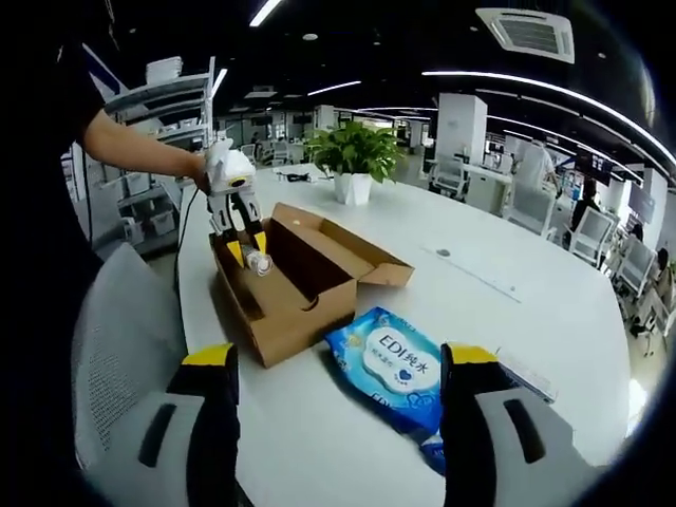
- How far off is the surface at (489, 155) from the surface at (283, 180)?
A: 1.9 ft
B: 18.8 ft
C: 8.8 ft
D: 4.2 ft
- B
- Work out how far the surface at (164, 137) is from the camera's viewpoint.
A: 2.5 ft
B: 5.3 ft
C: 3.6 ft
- B
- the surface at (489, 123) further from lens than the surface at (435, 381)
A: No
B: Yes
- B
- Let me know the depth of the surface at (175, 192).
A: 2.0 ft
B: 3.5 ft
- B
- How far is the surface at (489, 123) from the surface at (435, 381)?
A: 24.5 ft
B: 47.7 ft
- A
